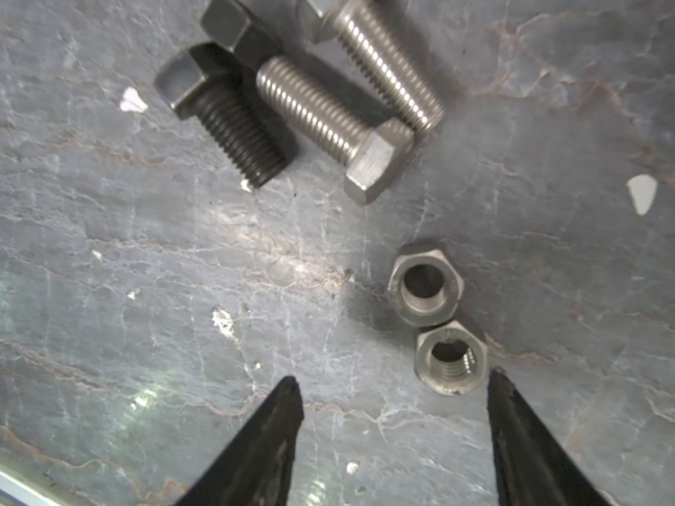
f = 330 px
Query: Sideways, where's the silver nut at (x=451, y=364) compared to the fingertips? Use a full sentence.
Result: Centering the tool tip on the silver nut at (x=451, y=364) calls for a sideways translation of 1.9 cm to the right.
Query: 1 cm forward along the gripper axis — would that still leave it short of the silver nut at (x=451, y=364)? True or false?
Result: true
